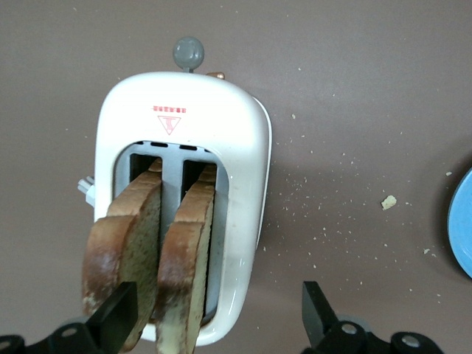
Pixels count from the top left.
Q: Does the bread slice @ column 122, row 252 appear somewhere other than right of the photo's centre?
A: yes
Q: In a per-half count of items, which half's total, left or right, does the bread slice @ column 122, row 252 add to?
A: left
